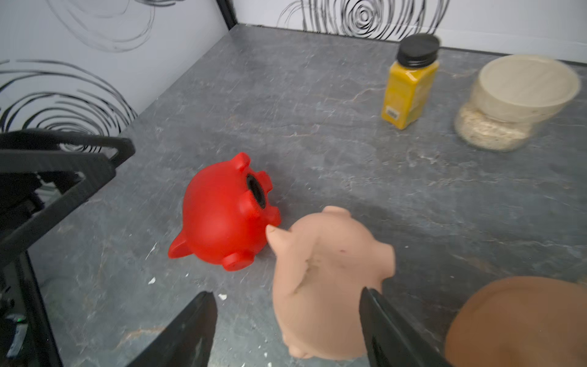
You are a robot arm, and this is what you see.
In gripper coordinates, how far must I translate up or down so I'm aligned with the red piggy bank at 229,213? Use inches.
Down: 1.1 inches.
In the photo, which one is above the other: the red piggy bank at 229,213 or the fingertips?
The red piggy bank at 229,213.
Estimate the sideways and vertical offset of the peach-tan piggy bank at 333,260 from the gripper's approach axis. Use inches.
Right: 1.3 inches and down: 1.2 inches.
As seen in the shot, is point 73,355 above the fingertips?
No.
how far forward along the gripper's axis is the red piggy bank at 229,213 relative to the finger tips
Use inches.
Approx. 4.2 inches.
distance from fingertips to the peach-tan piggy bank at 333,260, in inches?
Approx. 2.7 inches.
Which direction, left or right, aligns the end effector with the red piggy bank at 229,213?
Left.
